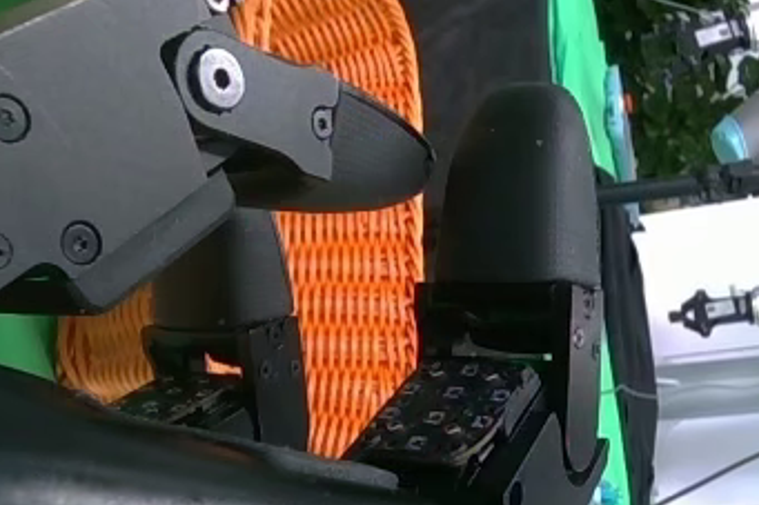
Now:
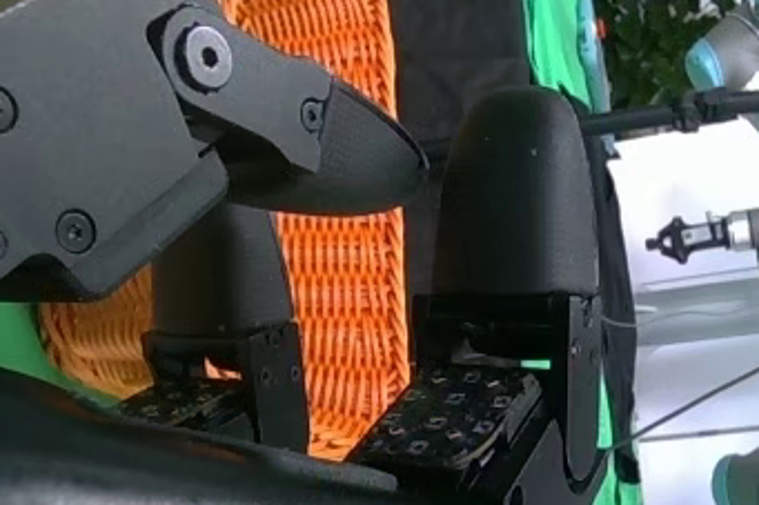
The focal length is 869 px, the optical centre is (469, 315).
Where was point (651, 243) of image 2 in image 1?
[674, 315]
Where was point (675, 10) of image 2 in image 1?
[702, 89]
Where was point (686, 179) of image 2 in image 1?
[711, 255]
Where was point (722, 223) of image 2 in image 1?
[746, 297]
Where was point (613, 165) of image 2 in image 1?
[637, 237]
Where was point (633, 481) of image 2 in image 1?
out of view
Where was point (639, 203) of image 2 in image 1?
[663, 276]
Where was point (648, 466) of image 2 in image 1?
out of view
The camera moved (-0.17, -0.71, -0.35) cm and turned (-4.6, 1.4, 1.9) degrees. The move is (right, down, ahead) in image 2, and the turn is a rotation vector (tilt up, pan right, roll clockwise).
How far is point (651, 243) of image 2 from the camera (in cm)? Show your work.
Same point in image 1: (674, 315)
Lens distortion: small
With the camera's turn undone = (674, 315) rotated by (4.6, -1.4, -1.9) degrees = (651, 239)
Shift in y = 239 - 243 = -4 px, too small to triangulate
Depth ~ 159.7 cm
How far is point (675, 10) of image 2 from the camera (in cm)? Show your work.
Same point in image 1: (702, 89)
Lens distortion: small
With the camera's turn undone = (702, 89) rotated by (4.6, -1.4, -1.9) degrees = (676, 7)
Shift in y = 7 - 10 = -3 px, too small to triangulate
Depth ~ 446.0 cm
